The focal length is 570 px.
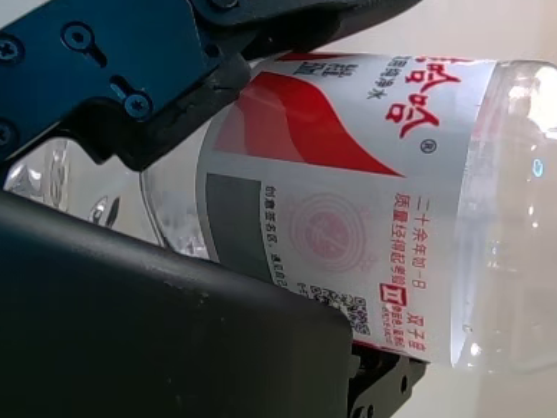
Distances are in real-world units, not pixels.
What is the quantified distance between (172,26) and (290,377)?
52 mm

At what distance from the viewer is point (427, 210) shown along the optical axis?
0.280 ft

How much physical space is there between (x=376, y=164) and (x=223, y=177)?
0.030 metres

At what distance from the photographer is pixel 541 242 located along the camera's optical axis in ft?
0.272

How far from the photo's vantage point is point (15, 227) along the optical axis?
5.6 cm

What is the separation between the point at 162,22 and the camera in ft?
0.267

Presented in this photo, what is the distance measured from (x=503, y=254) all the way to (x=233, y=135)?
0.167 ft

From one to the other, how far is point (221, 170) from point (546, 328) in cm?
6.1

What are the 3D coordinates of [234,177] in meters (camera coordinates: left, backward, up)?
(0.008, -0.103, 0.006)

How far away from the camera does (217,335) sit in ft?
0.226

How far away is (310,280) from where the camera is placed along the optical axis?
0.100m

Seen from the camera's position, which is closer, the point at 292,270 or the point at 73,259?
the point at 73,259

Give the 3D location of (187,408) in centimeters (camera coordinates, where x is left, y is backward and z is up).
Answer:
(1.0, -6.7, -2.3)

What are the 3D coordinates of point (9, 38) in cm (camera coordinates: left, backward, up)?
(3.4, -7.2, 2.2)

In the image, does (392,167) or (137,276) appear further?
(392,167)

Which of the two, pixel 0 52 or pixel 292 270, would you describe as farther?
pixel 292 270

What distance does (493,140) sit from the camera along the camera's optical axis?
0.083m

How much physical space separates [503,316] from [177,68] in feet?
0.204

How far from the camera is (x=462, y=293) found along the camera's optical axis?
0.087m

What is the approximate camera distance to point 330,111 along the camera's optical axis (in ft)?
0.311
